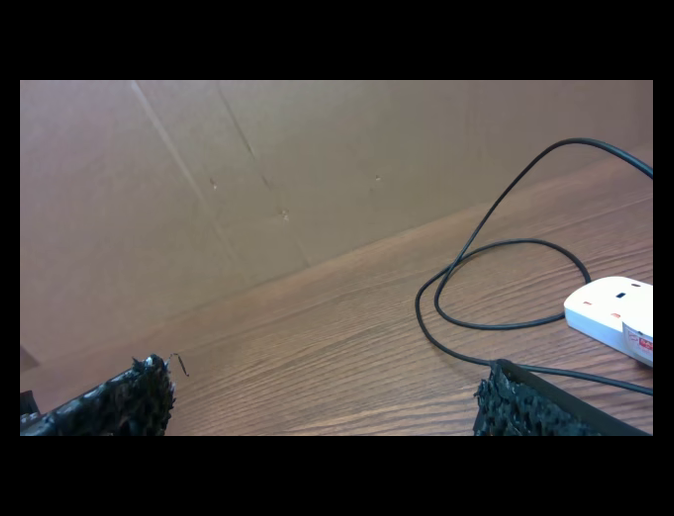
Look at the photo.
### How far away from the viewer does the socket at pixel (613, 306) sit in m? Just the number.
0.263

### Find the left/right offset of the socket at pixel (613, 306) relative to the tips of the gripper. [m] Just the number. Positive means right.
+0.231

